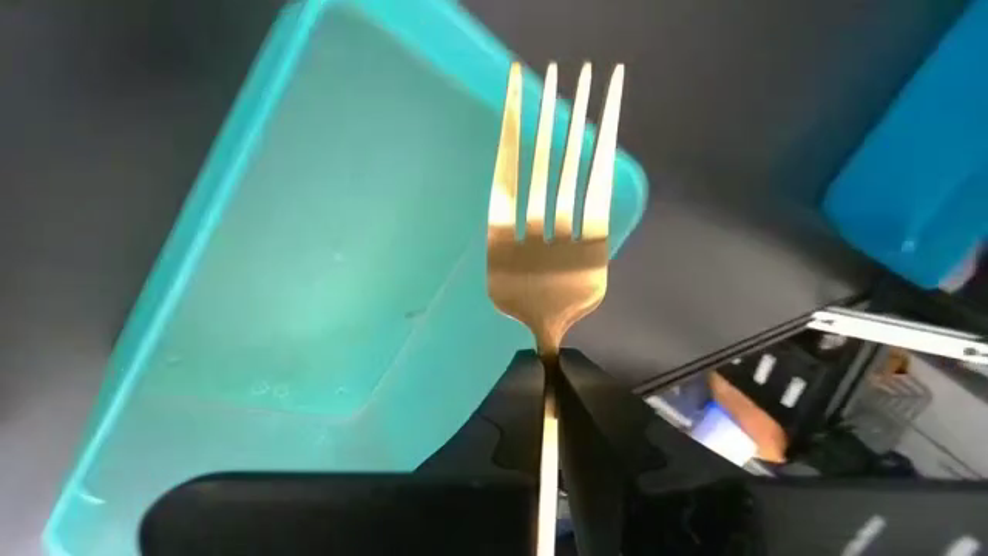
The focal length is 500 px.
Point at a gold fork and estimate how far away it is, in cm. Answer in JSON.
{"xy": [547, 267], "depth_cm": 9.9}
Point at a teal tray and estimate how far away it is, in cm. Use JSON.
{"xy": [317, 345], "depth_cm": 22.3}
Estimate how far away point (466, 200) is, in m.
0.22
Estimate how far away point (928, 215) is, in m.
0.31
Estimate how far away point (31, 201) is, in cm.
15.0
